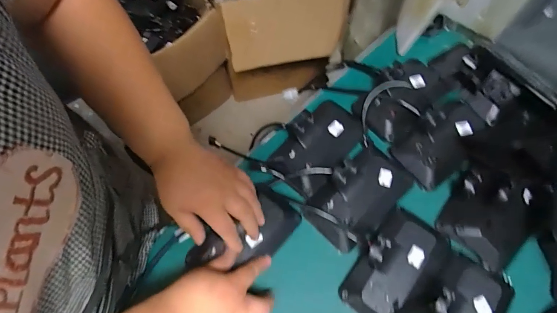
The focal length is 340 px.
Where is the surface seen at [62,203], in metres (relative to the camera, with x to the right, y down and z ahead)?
(-0.155, 0.034, 0.244)

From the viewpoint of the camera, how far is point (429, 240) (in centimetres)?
46.4

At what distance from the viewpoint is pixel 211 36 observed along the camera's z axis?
117.9cm

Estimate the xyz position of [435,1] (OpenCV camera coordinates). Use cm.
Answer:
(23.8, -23.6, 51.5)

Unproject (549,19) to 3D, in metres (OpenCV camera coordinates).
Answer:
(0.404, -0.204, 0.507)

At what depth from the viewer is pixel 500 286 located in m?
0.441

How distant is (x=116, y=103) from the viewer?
0.348 m

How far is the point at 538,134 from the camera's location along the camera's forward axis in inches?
18.91

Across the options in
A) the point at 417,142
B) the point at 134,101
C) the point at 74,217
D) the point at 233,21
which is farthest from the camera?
the point at 233,21

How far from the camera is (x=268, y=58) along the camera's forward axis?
1.183 meters

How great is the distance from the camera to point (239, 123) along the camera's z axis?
5.050 ft

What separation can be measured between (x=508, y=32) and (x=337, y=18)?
1.825 ft

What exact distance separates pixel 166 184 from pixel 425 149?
38.1cm

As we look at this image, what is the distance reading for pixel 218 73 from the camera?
1.361 m

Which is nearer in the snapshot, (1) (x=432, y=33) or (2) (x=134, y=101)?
(2) (x=134, y=101)

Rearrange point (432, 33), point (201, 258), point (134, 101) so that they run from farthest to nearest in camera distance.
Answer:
1. point (432, 33)
2. point (201, 258)
3. point (134, 101)

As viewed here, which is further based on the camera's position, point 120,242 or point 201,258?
point 201,258

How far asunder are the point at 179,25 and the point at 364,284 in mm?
1050

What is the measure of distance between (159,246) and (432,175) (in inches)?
16.37

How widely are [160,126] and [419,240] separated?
0.364m

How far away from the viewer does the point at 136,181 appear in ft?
1.582

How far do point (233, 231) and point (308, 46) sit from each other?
0.848m

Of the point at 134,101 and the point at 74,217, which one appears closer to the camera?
the point at 74,217
